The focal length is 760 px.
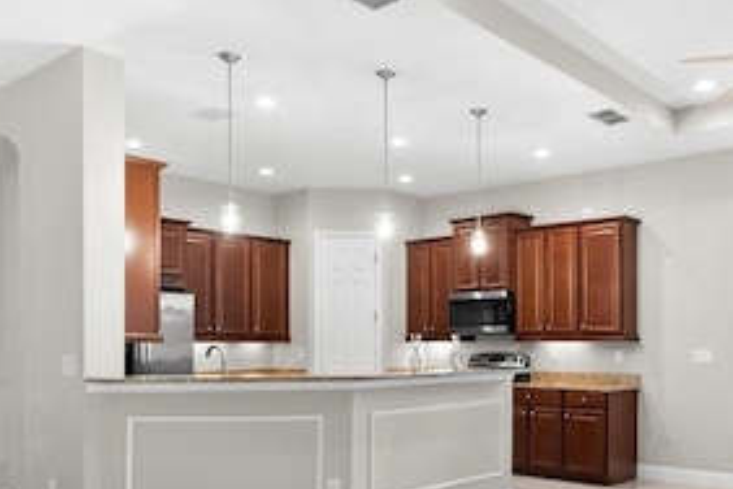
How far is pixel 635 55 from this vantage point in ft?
16.7

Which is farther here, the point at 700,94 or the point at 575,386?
the point at 575,386

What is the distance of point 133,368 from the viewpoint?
639cm

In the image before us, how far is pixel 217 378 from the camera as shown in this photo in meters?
4.77

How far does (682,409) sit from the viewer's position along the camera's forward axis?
6.50 m

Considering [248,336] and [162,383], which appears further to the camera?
[248,336]

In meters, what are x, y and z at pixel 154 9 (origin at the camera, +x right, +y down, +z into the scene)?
(-1.04, -1.17, 4.37)

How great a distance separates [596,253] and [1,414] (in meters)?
5.06

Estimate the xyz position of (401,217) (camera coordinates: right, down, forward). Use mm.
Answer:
(452, -283, 9020)

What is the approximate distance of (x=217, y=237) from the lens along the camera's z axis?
863cm

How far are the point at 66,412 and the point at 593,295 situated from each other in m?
4.55

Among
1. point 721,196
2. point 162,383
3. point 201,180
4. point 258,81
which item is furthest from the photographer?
point 201,180

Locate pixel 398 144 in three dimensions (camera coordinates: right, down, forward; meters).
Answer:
(0.33, -0.85, 6.92)

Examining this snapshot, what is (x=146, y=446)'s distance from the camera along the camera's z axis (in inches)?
182

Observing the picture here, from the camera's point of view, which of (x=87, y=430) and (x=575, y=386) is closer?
(x=87, y=430)

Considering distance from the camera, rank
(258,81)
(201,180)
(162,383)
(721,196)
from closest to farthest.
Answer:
(162,383) < (258,81) < (721,196) < (201,180)

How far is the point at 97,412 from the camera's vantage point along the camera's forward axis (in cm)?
464

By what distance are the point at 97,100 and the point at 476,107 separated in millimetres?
2465

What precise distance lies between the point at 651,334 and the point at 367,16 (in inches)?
166

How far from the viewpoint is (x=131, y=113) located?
631 cm

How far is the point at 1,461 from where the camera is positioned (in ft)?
19.5

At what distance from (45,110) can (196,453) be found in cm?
233

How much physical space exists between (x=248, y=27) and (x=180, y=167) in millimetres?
3901
